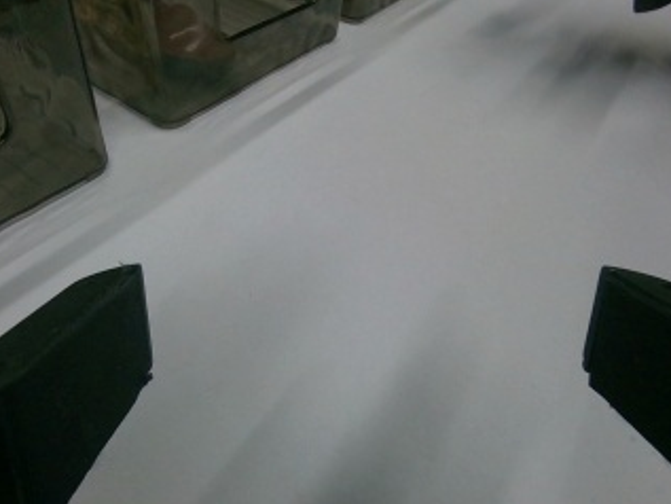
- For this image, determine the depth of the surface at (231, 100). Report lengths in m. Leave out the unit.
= 0.244
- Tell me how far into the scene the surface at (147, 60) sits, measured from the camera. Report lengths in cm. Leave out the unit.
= 19.2
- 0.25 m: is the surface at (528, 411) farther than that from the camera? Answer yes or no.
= No
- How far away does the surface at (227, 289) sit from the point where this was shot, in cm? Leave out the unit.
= 16.8
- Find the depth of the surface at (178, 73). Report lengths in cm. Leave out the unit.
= 20.4
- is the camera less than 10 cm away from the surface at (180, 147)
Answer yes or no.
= No
